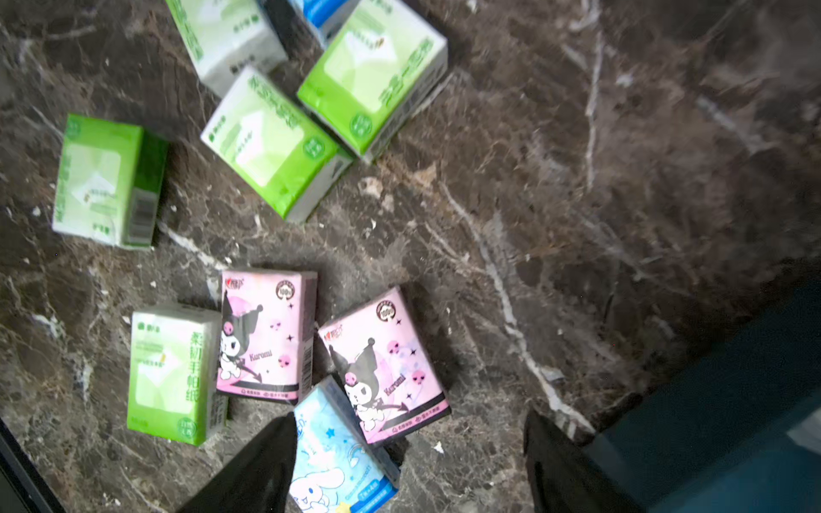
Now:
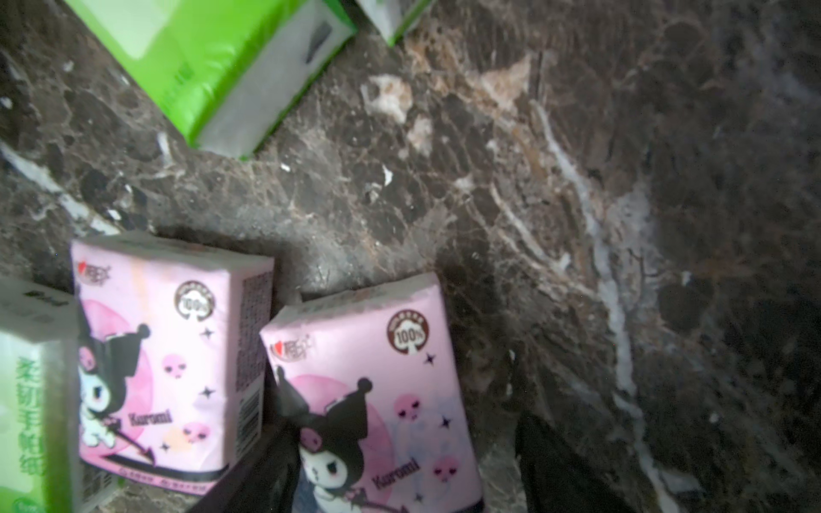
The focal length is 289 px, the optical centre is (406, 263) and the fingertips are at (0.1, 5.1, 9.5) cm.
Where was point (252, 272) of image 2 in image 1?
[310, 276]
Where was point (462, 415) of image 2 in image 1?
[420, 348]
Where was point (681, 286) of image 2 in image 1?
[526, 261]
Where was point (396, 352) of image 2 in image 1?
[382, 321]
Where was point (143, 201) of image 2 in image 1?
[245, 251]
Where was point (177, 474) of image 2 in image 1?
[273, 388]
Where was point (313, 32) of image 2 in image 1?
[335, 165]
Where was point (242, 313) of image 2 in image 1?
[306, 297]
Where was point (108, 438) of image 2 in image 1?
[236, 371]
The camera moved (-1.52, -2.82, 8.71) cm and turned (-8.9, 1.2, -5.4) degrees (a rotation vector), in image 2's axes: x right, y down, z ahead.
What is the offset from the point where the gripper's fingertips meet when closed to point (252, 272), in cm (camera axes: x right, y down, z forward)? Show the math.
Same point in image 1: (310, 276)
Lens distortion: small
With the camera's turn undone = (310, 276) rotated by (8.9, -1.2, 5.4) degrees = (304, 221)
Shift in x = 304 - 252 = 52 px
Pixels from centre = 304 - 406 = -102 px
Depth = (focal length · move right - pixels from centre · move ahead) / shift = (289 · (-1.52) - (-102) · 8.71) / 52 = (-439.28 - (-888.42)) / 52 = 449.14 / 52 = 8.6 cm
Right of the camera = (x - centre x) · depth / focal length = (252 - 406) · 8.6 / 289 = -4.6 cm
Down from the camera = (y - centre y) · depth / focal length = (272 - 263) · 8.6 / 289 = 0.3 cm
Offset = (right, down, depth) - fingertips = (-4.6, 0.3, 8.6) - (0.1, 5.1, 9.5) = (-4.7, -4.8, -0.9) cm
Between the fingers? no
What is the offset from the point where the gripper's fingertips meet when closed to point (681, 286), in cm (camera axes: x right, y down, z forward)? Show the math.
Same point in image 1: (526, 261)
Lens distortion: small
With the camera's turn undone = (526, 261) rotated by (8.9, -1.2, 5.4) degrees = (522, 227)
Shift in x = 522 - 681 = -159 px
Pixels from centre = 522 - 406 = 116 px
Depth = (focal length · move right - pixels from centre · move ahead) / shift = (289 · (-1.52) - 116 · 8.71) / (-159) = (-439.28 - 1010.36) / (-159) = -1449.64 / (-159) = 9.1 cm
Right of the camera = (x - centre x) · depth / focal length = (681 - 406) · 9.1 / 289 = 8.7 cm
Down from the camera = (y - centre y) · depth / focal length = (286 - 263) · 9.1 / 289 = 0.7 cm
Offset = (right, down, depth) - fingertips = (8.7, 0.7, 9.1) - (0.1, 5.1, 9.5) = (8.6, -4.4, -0.4) cm
Between the fingers? no
